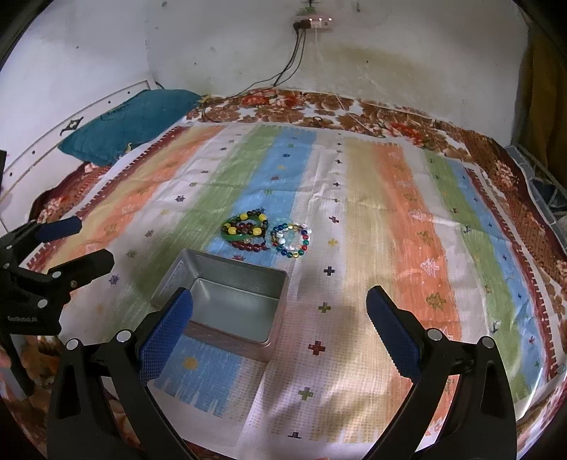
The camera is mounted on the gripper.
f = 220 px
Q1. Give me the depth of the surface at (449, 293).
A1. 27.8cm

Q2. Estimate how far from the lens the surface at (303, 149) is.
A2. 59.5cm

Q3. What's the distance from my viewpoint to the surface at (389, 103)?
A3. 79.9cm

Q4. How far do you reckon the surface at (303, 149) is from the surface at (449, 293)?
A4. 51.6cm

